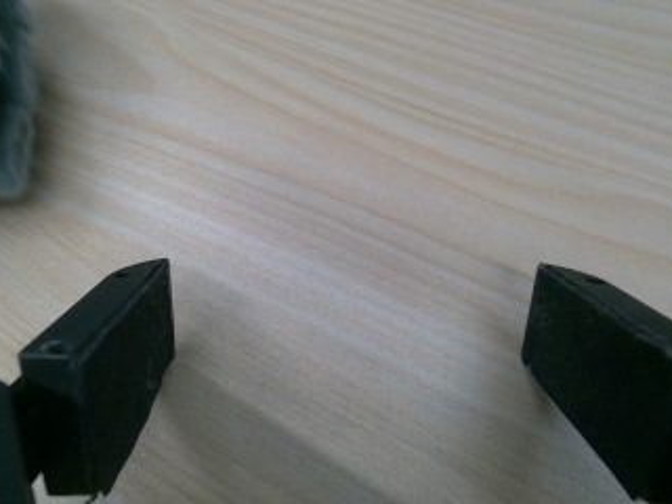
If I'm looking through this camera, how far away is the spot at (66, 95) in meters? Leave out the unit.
0.137

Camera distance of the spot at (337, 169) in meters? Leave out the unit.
0.129

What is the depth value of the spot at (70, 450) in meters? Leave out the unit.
0.058

